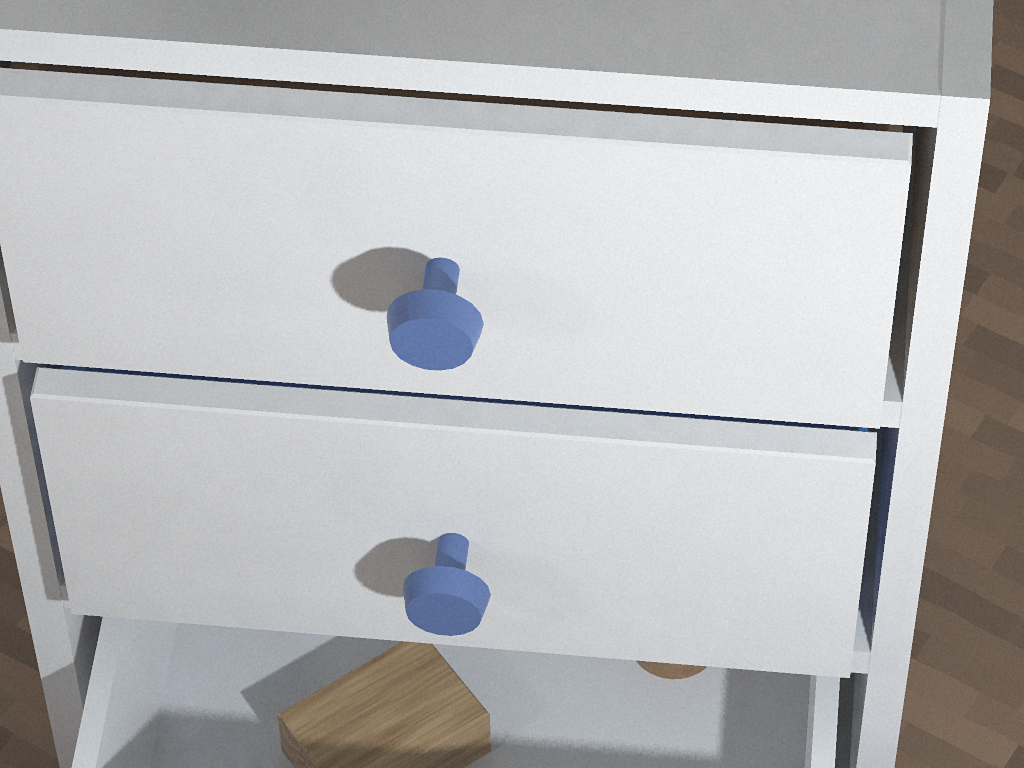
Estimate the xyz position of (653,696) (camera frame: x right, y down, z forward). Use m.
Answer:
(0.053, 0.117, 1.350)

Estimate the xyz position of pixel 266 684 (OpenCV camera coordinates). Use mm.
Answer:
(-92, 113, 1355)

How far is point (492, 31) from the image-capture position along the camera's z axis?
99.6 cm

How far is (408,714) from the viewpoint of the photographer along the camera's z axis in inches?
51.75

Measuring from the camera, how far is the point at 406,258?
1.041m

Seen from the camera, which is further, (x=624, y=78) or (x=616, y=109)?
(x=616, y=109)

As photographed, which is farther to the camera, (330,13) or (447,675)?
(447,675)

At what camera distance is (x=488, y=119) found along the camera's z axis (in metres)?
0.996

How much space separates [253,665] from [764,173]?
43.4 cm

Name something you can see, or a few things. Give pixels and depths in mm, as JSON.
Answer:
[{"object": "block", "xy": [389, 716], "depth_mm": 1314}]

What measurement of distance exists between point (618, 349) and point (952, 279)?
10.0cm

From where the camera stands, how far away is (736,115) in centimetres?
115.6

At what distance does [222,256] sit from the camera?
104.9cm

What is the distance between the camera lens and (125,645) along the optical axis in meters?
1.262

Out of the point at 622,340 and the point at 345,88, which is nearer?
the point at 622,340

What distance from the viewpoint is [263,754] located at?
1.337 metres

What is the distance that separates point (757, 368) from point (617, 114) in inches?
4.19

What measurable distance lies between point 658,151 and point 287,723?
1.283 feet
